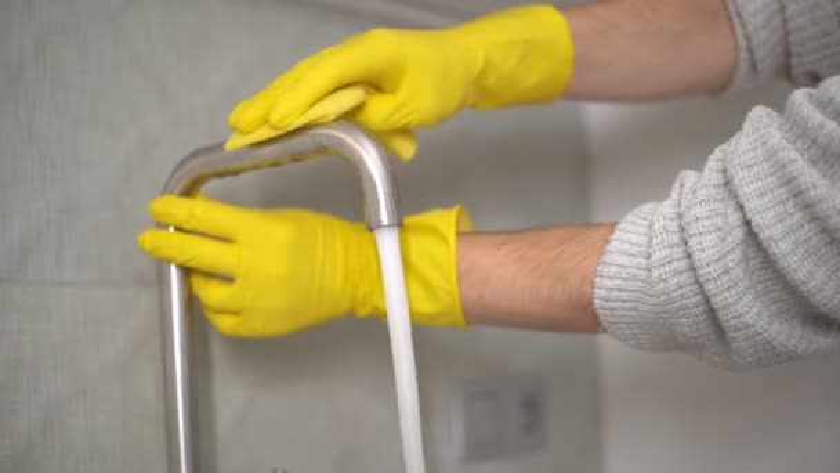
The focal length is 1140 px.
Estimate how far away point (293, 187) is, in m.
1.185
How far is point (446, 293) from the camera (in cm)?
105.1
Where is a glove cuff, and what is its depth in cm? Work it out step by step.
Position in the image: (428, 269)
Endpoints: (413, 320), (445, 209)
Apparent size = sqrt((445 - 413)^2 + (320 - 209)^2) = 116 px
True size: about 10.8 cm
Distance = focal length * true size / apparent size = 1140 * 10.8 / 116 = 106.1 cm
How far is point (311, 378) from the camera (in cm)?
118.0
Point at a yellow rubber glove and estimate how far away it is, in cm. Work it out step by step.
Position in the image: (301, 266)
Endpoints: (141, 246), (456, 277)
Apparent size = sqrt((456 - 141)^2 + (277 - 246)^2) = 317 px
True size: about 28.7 cm
Distance = focal length * true size / apparent size = 1140 * 28.7 / 317 = 103.2 cm
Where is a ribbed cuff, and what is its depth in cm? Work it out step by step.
Position in the image: (630, 285)
Endpoints: (625, 217), (636, 346)
Apparent size = sqrt((636 - 625)^2 + (346 - 217)^2) = 129 px
True size: about 10.8 cm
Distance = focal length * true size / apparent size = 1140 * 10.8 / 129 = 95.4 cm
